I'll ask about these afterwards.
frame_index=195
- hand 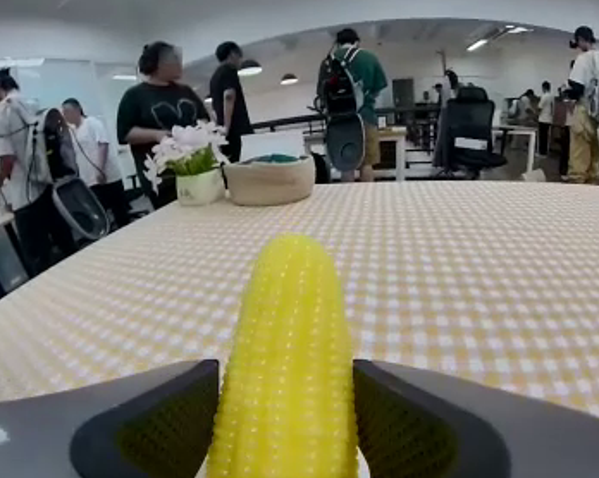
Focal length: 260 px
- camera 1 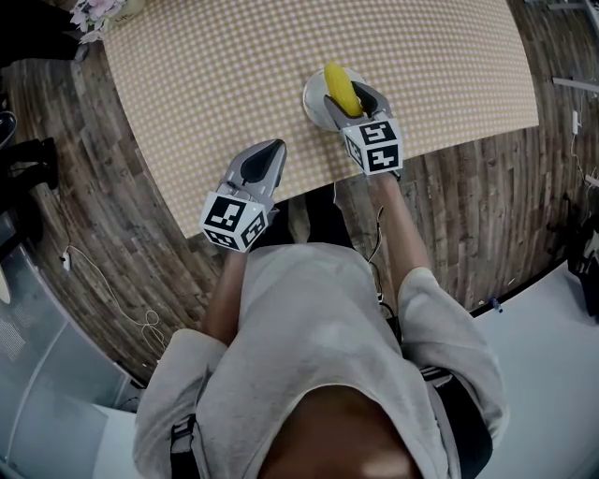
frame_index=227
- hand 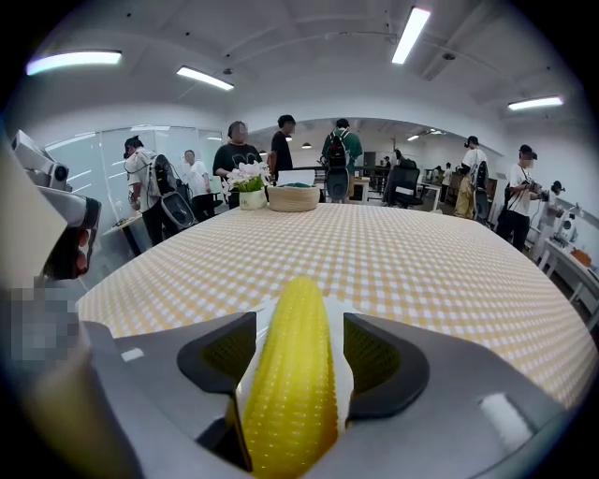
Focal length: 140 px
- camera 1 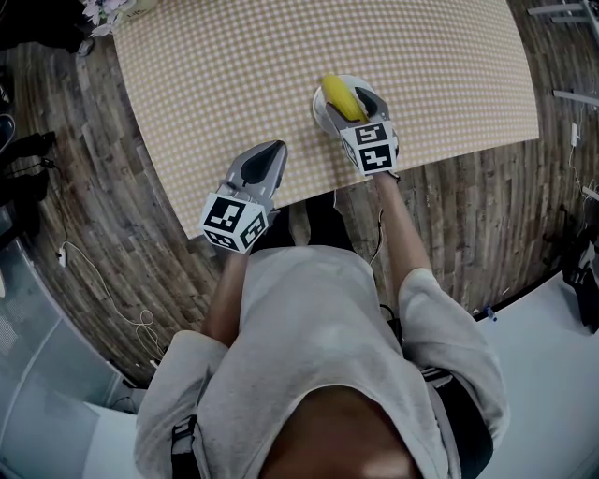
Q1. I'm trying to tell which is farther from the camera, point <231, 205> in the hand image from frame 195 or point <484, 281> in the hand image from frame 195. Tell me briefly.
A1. My answer is point <231, 205> in the hand image from frame 195.

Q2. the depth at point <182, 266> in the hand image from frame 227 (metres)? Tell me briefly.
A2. It's about 0.233 m away.

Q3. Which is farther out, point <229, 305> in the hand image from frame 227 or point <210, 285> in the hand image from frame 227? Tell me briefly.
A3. That would be point <210, 285> in the hand image from frame 227.

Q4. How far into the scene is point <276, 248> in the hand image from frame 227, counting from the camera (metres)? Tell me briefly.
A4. Somewhere near 0.273 m.

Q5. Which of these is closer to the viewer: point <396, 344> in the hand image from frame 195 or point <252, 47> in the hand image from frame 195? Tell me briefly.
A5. That would be point <396, 344> in the hand image from frame 195.

